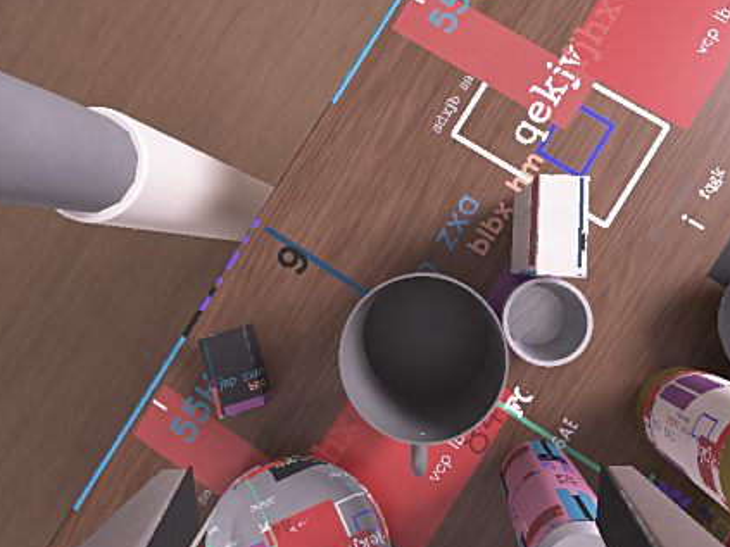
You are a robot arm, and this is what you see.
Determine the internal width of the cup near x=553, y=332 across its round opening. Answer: Around 51mm
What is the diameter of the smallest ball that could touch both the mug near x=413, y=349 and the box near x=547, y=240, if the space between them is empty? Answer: Around 31mm
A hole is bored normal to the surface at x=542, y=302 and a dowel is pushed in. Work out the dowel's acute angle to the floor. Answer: Around 90°
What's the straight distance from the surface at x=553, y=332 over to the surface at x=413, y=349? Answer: Around 102mm
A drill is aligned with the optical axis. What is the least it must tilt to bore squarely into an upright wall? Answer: Around 83°
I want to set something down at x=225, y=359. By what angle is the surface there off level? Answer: Around 0°
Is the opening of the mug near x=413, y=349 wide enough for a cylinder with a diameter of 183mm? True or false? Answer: False
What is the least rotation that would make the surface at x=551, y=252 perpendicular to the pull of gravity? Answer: Around 0°
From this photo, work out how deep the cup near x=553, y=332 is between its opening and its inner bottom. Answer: Around 47mm
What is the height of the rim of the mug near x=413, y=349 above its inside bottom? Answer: Around 94mm
